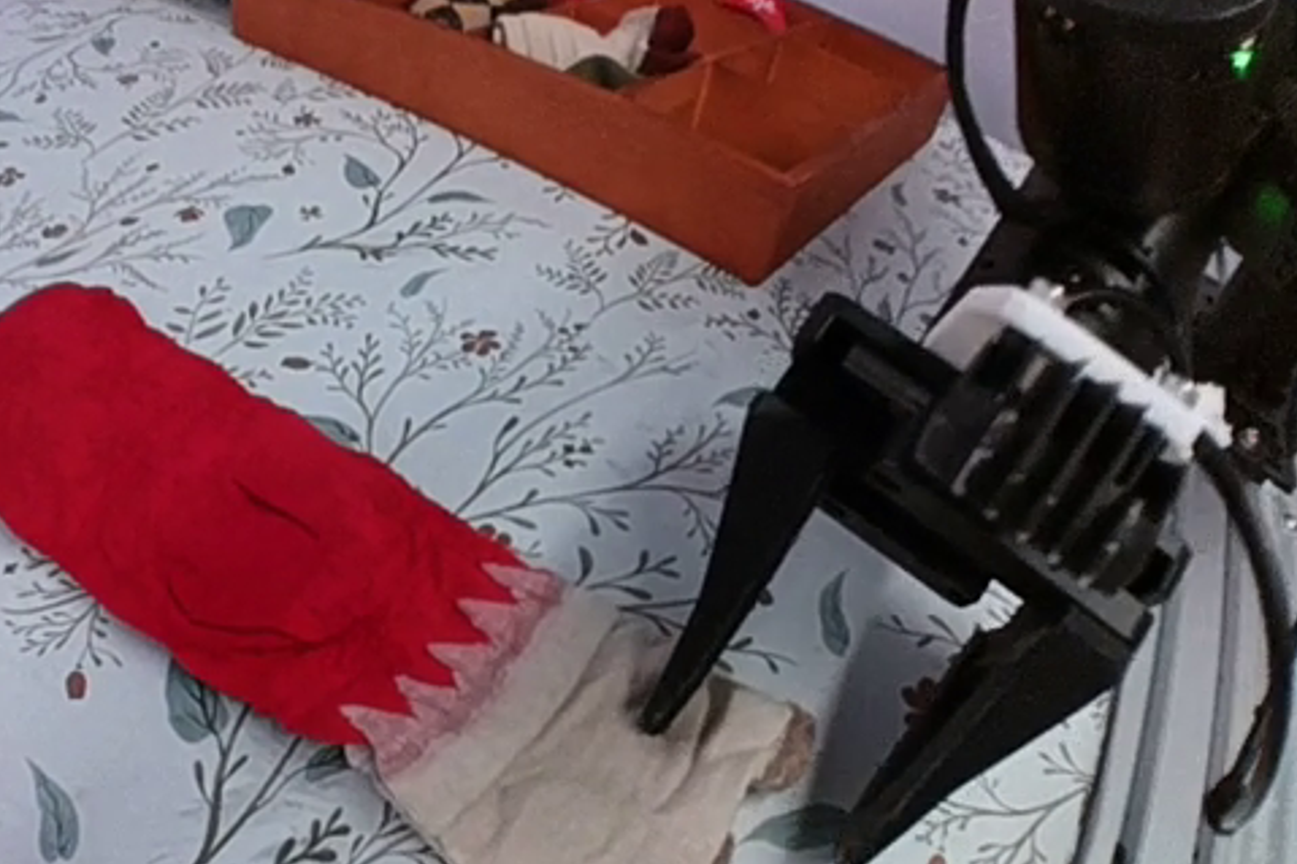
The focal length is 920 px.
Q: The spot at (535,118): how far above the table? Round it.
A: It's 1 in up.
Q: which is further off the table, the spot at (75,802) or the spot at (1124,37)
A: The spot at (1124,37) is higher.
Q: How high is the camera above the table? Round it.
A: The camera is at 8 in.
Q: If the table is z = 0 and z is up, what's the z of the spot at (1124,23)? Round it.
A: It's 7 in up.
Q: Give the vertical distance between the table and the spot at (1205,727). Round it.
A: Its height is 0 in.
